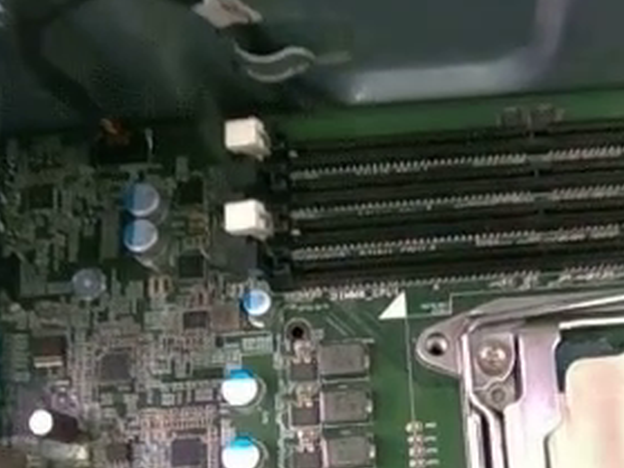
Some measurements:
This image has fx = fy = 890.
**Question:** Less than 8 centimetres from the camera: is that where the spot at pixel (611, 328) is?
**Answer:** Nope

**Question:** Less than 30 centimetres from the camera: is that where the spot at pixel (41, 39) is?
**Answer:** Yep

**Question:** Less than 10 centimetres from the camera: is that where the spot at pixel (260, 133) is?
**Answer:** Nope

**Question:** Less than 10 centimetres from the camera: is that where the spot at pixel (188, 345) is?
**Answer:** Nope

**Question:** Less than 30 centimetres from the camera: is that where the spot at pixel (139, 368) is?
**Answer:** Yep

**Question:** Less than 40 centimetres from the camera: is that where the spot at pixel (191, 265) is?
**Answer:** Yep

